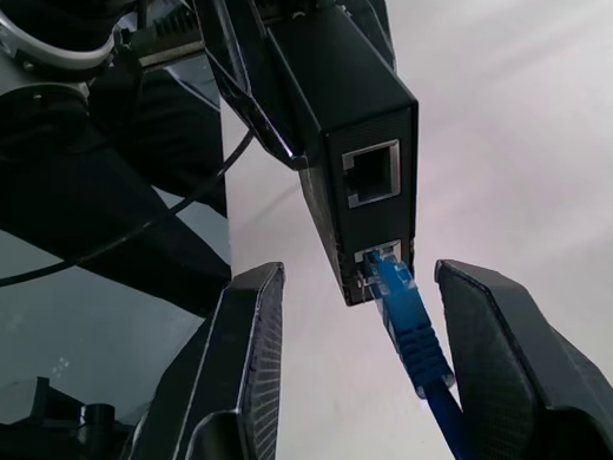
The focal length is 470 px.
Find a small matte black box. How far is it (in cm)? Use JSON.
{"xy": [348, 162], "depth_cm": 8.2}
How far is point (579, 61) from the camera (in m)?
0.240
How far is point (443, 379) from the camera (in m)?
0.081
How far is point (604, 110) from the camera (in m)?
0.219
